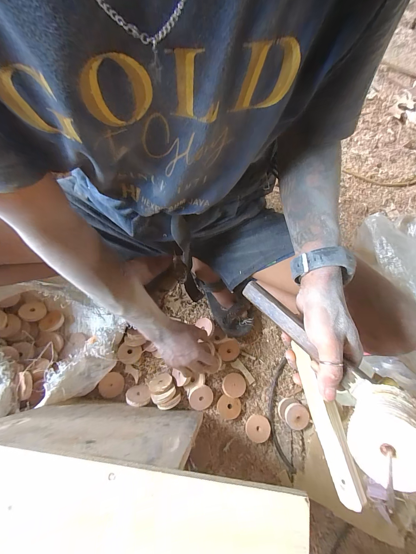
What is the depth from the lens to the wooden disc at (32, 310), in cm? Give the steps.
Edges: (17, 311), (47, 311)
True size across the line of sight ≈ 7.0 cm
Size in pixels = 47 - 17 = 30 px
Focal length ≈ 240 px
Depth = focal length × true size / size in pixels = 240 × 7.0 / 30 = 56.0 cm
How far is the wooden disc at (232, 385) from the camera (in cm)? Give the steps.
Edges: (234, 372), (234, 398)
True size across the line of sight ≈ 5.9 cm
Size in pixels = 398 - 372 = 26 px
Depth = focal length × true size / size in pixels = 240 × 5.9 / 26 = 54.5 cm
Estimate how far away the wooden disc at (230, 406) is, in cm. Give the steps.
Edges: (225, 394), (225, 420)
True size across the line of sight ≈ 5.8 cm
Size in pixels = 420 - 394 = 26 px
Depth = focal length × true size / size in pixels = 240 × 5.8 / 26 = 53.5 cm
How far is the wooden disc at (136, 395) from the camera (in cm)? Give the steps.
Edges: (125, 395), (150, 395)
True size across the line of sight ≈ 5.4 cm
Size in pixels = 150 - 125 = 25 px
Depth = focal length × true size / size in pixels = 240 × 5.4 / 25 = 51.8 cm
